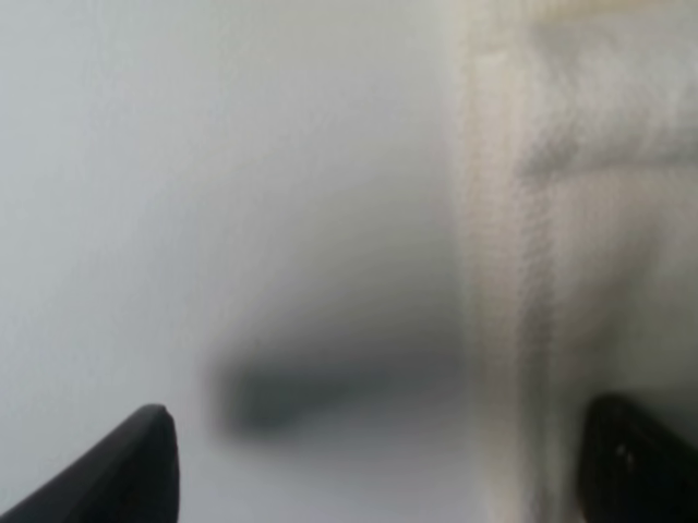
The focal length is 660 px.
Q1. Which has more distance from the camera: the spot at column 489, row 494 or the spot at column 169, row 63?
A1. The spot at column 489, row 494

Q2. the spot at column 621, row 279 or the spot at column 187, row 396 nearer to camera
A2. The spot at column 621, row 279

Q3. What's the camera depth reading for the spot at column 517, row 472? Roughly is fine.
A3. 12 cm

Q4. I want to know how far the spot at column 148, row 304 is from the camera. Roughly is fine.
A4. 12 cm

